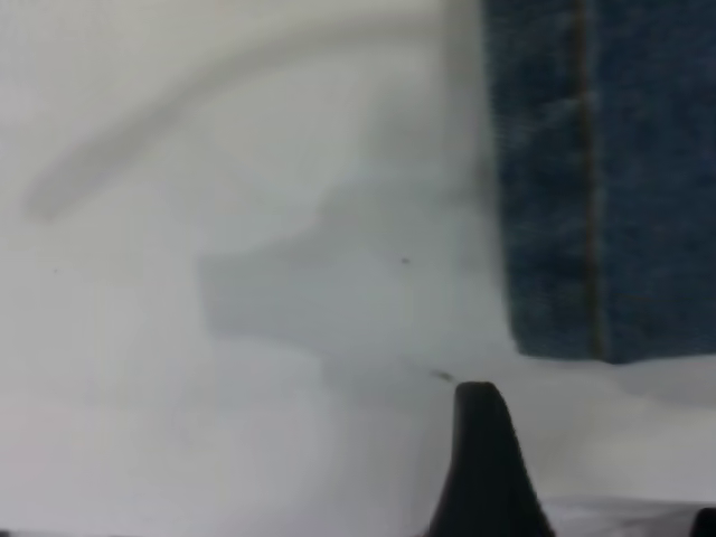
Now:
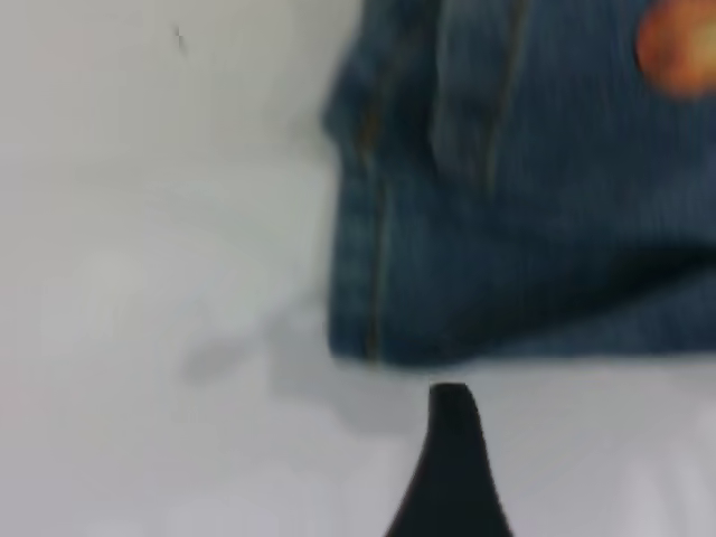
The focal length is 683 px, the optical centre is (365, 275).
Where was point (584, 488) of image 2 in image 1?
out of view
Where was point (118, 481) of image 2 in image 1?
out of view
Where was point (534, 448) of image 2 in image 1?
out of view
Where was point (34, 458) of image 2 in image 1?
out of view
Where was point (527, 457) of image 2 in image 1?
out of view
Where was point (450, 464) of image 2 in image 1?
on the gripper
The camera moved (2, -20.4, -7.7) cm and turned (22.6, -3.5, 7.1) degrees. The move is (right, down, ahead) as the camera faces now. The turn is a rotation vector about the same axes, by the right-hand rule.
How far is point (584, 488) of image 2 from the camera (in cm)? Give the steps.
In image 1: out of view, so can't triangulate
Depth ≈ 20.8 cm
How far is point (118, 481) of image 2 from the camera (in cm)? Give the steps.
In image 1: out of view, so can't triangulate
Depth ≈ 21.3 cm
